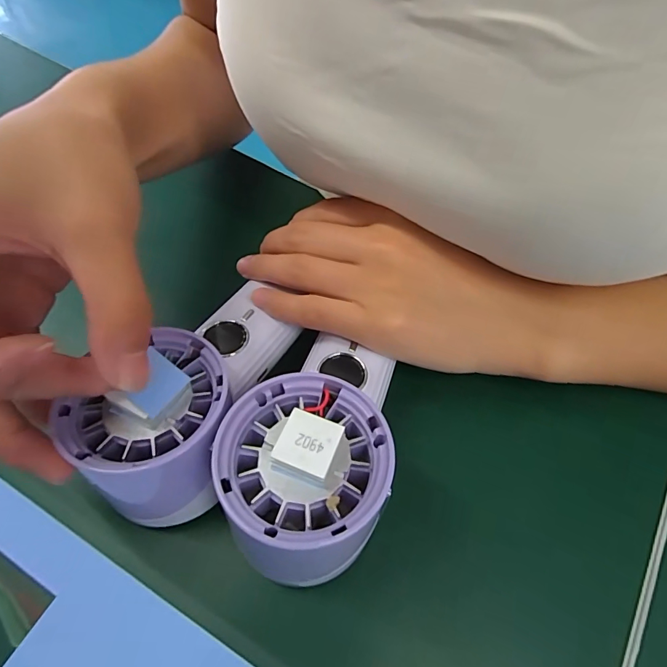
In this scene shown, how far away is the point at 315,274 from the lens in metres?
0.20

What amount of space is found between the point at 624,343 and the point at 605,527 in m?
0.09

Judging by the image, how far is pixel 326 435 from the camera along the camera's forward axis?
0.496 ft

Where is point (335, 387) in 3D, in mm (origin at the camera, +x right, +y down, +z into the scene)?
(1, 22, 171)

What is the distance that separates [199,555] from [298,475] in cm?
7.5

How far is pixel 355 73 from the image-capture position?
144 mm

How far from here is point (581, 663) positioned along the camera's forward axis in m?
0.18

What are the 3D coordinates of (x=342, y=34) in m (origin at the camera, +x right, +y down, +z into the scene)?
(0.003, -0.102, 0.139)

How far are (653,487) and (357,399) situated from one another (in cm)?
16.1

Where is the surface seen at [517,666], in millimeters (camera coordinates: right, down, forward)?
(78, 141, 184)

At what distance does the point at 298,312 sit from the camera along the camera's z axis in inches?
7.65

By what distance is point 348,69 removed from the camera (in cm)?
14.5

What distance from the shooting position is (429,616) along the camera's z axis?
0.19m

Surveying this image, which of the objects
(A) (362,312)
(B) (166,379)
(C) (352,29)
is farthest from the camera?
(A) (362,312)

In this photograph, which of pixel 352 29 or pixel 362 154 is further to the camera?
pixel 362 154

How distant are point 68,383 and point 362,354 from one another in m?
0.12

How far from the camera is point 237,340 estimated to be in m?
0.20

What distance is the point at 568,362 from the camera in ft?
0.65

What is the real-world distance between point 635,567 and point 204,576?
0.619 feet

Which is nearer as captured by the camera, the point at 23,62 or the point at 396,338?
the point at 396,338

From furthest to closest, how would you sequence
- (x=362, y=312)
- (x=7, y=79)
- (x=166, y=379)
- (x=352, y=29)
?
1. (x=7, y=79)
2. (x=362, y=312)
3. (x=166, y=379)
4. (x=352, y=29)

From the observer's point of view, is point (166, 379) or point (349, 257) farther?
point (349, 257)

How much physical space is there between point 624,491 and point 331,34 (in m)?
0.25
